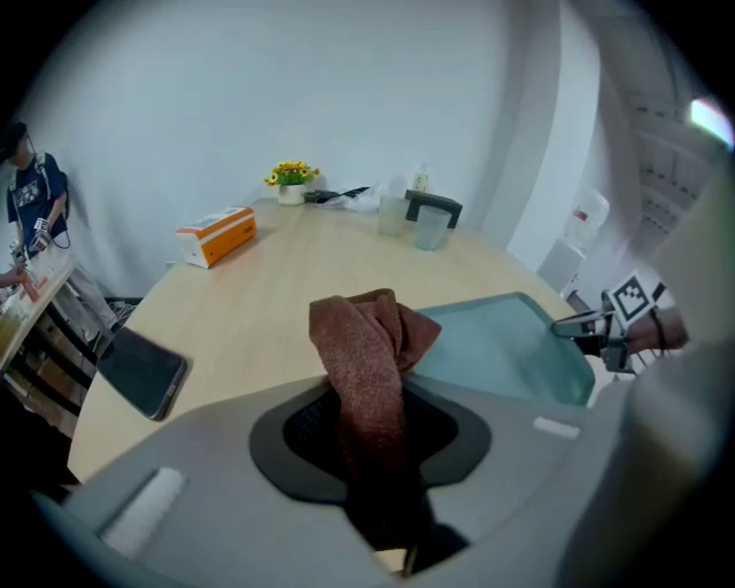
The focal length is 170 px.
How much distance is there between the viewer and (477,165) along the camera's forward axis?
74.6cm

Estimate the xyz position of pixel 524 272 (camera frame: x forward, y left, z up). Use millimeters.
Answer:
(437, -498, 58)

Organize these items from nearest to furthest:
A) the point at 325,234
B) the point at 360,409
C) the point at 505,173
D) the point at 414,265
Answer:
the point at 360,409 → the point at 414,265 → the point at 325,234 → the point at 505,173

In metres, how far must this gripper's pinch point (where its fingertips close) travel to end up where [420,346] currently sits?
0.033

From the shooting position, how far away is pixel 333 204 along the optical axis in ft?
1.995

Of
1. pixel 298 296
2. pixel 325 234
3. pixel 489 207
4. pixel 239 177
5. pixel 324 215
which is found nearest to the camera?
pixel 298 296

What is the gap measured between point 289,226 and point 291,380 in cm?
41.3

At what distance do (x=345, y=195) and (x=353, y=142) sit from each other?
0.282 metres

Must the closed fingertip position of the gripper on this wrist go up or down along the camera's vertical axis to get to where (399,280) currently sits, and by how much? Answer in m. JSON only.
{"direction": "up", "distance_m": 0.071}

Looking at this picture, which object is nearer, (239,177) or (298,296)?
(298,296)

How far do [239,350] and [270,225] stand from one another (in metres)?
0.388

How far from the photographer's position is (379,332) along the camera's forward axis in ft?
0.338

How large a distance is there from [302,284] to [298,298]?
0.105 ft

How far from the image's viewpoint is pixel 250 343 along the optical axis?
0.172 meters

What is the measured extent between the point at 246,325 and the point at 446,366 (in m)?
0.249

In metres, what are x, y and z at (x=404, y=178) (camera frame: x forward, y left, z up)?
(0.767, -0.186, 0.564)

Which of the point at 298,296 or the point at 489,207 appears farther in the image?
the point at 489,207

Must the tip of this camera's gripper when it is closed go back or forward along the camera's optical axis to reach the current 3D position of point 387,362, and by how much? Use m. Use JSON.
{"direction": "back", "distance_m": 0.019}

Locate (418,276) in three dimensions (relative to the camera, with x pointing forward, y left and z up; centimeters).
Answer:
(32.5, -9.8, 2.8)

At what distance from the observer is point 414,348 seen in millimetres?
114

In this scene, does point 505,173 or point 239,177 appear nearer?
point 239,177

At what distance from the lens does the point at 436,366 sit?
0.601 ft

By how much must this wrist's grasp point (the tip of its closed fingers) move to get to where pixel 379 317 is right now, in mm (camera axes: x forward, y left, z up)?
(1, 0, 36)

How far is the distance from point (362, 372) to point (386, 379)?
0.044ft

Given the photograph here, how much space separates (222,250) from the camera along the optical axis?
276 millimetres

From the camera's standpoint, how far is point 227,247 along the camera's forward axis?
0.289 meters

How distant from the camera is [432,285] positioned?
0.308 metres
